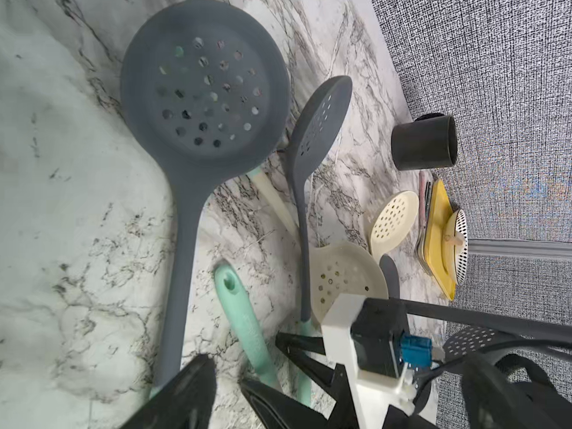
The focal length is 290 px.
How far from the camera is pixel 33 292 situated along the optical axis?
6.23 inches

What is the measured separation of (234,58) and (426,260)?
569 mm

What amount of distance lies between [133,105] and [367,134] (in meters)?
0.319

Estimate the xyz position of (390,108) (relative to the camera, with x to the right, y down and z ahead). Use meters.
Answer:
(0.183, -0.171, 0.475)

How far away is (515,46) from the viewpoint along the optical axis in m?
0.412

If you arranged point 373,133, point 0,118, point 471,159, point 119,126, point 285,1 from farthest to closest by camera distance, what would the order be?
1. point 471,159
2. point 373,133
3. point 285,1
4. point 119,126
5. point 0,118

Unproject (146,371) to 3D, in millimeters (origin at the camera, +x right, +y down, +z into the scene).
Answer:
(-81, 88, 196)

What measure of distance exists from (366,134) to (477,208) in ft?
1.765

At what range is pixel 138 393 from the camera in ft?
0.631

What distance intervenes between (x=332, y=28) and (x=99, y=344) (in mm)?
350

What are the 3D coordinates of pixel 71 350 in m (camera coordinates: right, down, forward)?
(-0.105, 0.064, 0.169)

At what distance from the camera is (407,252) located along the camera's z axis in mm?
538

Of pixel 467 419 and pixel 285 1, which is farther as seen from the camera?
pixel 285 1

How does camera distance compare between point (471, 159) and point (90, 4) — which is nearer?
point (90, 4)

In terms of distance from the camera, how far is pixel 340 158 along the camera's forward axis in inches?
14.14

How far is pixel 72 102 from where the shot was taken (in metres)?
0.165

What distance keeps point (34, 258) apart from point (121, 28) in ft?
0.397

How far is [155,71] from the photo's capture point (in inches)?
6.88

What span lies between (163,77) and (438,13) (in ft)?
1.504

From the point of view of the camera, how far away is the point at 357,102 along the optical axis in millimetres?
388

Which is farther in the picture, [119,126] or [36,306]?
[119,126]

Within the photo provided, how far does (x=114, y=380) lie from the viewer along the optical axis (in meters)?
0.183

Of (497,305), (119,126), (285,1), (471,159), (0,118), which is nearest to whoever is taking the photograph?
(0,118)
